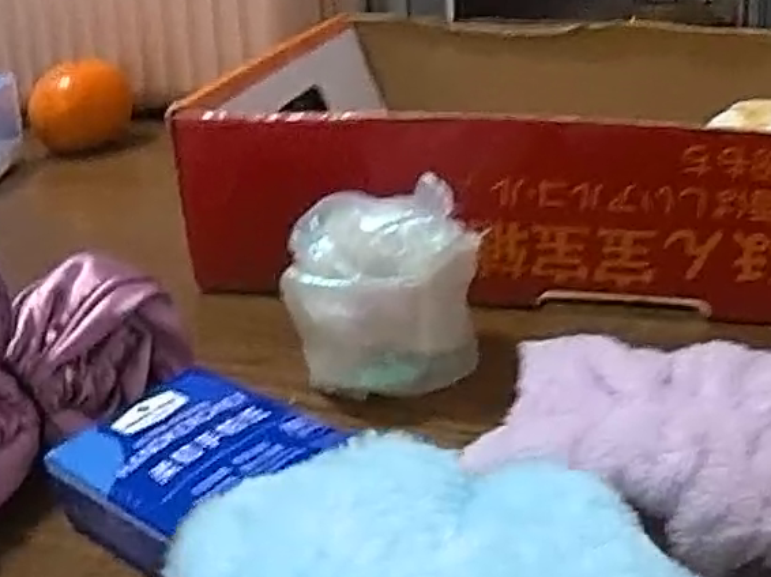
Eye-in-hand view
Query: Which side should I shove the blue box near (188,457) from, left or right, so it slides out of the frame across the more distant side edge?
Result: Left.
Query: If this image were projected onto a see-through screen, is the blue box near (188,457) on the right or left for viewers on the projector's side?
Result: Left.
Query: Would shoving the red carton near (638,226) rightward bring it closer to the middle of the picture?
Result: No.
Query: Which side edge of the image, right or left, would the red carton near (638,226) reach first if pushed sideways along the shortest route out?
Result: Right.
